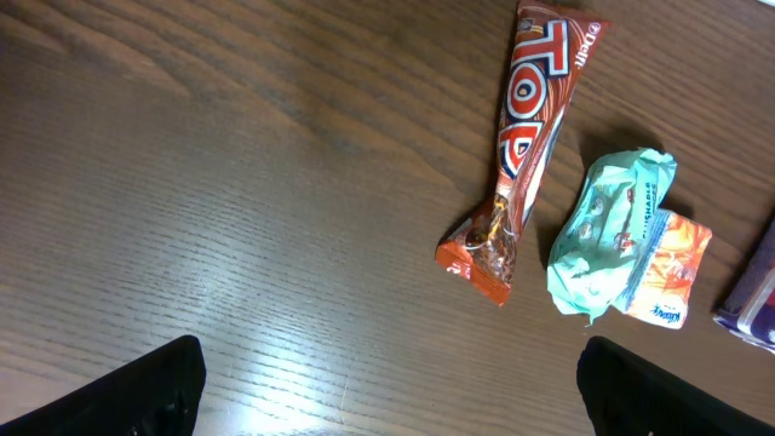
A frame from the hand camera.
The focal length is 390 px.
**Suppose the photo is turned upside down. Does the purple package end up nearer the top than the teal packet located at (601, 241)?**
yes

**Would sliding the purple package rightward in the image start closing the horizontal gap to the teal packet located at (601, 241)?**
no

**If the wrist camera rolled 180 degrees about its lens axis, on which side of the teal packet located at (601, 241) would the purple package appear, right or left?**
left

**Starting a slow downward pan at the top of the picture, which would a viewer see before the other: the teal packet located at (601, 241) or the purple package?**
the teal packet

